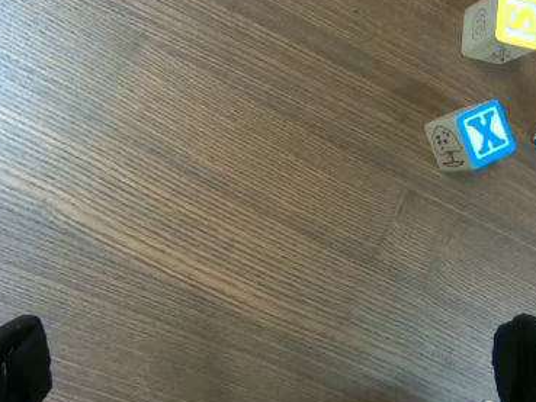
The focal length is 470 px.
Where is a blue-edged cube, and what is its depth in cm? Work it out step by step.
Pixel: (471, 137)
Opposite edges: (434, 152), (507, 124)
Apparent span = √((507 − 434)² + (152 − 124)²) = 78 px
Physical span ≈ 4.1 cm
Distance = focal length × physical span / apparent span = 470 × 4.1 / 78 = 24.7 cm
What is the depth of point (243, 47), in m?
0.251
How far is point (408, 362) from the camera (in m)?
0.265
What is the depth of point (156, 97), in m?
0.238
